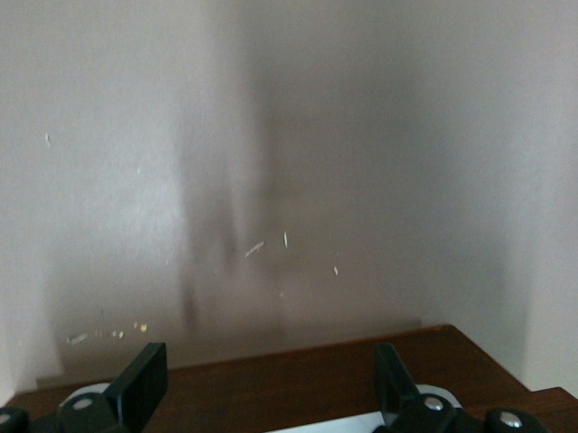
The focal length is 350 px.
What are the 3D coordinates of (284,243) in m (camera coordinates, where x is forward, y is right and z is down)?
(0.260, -0.006, 0.017)

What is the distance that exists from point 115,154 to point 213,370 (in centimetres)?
16.6

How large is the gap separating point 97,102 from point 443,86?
238mm

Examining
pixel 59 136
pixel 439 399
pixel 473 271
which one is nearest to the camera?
pixel 439 399

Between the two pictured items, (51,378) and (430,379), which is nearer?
(430,379)

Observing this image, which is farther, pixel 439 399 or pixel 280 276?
pixel 280 276

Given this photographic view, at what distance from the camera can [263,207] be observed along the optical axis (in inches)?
9.90

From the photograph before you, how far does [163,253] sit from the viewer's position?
0.247 m

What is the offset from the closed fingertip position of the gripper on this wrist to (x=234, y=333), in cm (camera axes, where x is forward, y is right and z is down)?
(10.4, -3.4, 2.5)

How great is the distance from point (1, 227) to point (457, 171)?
1.060 ft

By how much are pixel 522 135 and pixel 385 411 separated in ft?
0.816

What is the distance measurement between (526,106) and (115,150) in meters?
0.302

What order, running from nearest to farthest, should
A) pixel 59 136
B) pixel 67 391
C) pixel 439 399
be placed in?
pixel 439 399 < pixel 59 136 < pixel 67 391

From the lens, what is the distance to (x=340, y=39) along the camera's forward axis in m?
0.235

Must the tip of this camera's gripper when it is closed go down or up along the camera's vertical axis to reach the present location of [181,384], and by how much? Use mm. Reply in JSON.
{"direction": "down", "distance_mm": 52}

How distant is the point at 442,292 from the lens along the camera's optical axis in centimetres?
29.1

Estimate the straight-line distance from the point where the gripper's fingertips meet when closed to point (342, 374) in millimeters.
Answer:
100

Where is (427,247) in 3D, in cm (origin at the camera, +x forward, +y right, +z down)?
(28.0, 10.9, 2.2)

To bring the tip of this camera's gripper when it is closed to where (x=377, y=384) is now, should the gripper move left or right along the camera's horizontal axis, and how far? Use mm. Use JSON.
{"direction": "right", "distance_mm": 44}

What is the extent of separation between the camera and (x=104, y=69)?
8.50 inches

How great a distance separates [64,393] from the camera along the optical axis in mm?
243

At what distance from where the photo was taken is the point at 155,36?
0.217m

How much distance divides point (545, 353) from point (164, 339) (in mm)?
338

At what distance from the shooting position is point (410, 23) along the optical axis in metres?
0.241

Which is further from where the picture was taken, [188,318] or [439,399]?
[188,318]

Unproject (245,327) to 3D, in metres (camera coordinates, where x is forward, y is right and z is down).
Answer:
(0.269, -0.036, 0.083)

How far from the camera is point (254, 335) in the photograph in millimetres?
271
